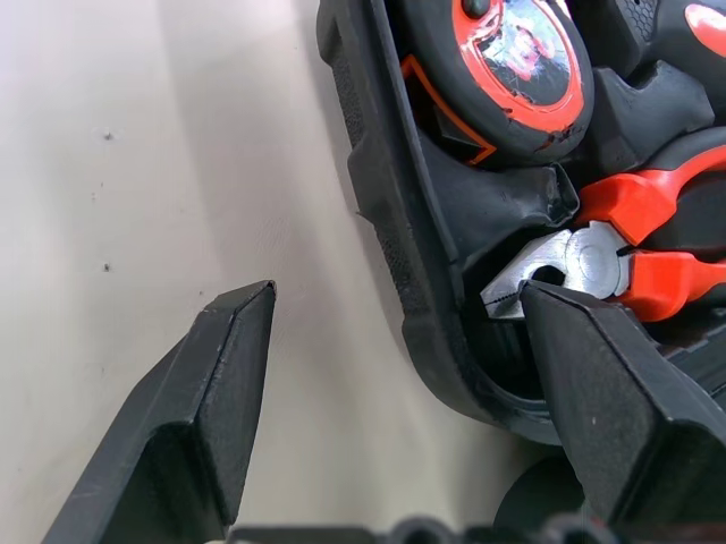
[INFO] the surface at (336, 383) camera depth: 4 inches.
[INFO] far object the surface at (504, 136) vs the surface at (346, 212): The surface at (346, 212).
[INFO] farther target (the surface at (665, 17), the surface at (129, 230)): The surface at (665, 17).
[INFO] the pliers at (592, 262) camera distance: 4 inches.
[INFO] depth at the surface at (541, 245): 4 inches.
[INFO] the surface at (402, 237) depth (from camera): 4 inches.
